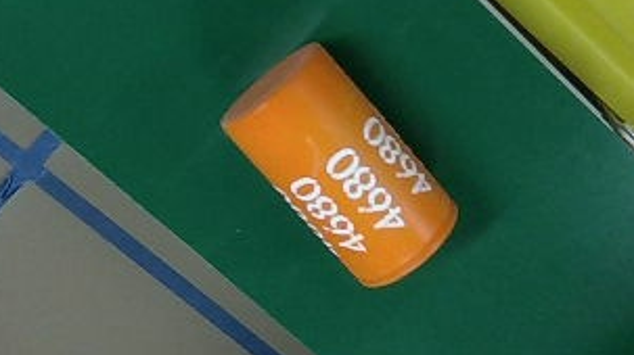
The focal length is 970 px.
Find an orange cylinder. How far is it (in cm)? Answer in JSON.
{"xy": [312, 132], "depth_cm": 33.1}
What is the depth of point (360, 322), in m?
0.392
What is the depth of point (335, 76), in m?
0.341
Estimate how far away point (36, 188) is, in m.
0.463
